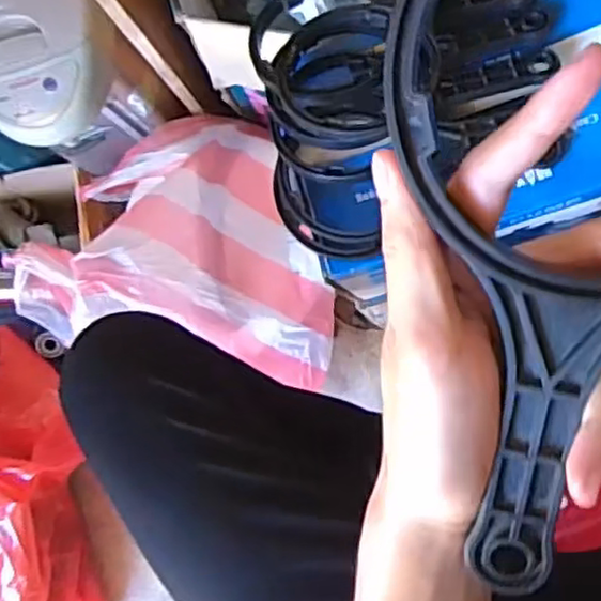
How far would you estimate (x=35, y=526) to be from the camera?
995 millimetres

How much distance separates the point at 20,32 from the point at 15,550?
60.9cm

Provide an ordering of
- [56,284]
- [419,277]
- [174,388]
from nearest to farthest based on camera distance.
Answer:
[419,277] < [174,388] < [56,284]

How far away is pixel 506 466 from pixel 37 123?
702mm

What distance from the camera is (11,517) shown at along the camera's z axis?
0.947 m

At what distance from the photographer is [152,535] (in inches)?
22.81

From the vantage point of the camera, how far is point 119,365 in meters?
0.588

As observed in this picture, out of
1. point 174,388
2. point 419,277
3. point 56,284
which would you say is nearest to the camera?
point 419,277

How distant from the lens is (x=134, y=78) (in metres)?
0.875

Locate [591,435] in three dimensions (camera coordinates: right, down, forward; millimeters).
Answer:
(96, 45, 229)

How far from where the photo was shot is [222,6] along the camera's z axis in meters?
0.828

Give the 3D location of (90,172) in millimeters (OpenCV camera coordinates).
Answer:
(-277, -170, 1053)

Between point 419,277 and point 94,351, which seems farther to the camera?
point 94,351

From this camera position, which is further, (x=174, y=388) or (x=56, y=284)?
(x=56, y=284)

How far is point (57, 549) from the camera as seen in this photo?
3.558ft

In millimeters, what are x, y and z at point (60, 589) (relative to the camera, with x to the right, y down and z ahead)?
(-340, 423, 1100)

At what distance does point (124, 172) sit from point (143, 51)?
187mm

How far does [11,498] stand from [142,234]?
410mm

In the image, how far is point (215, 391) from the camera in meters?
0.608

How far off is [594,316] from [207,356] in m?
0.425

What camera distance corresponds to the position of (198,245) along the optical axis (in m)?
0.840

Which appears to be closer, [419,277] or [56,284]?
[419,277]

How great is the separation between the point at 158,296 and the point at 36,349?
0.331 m
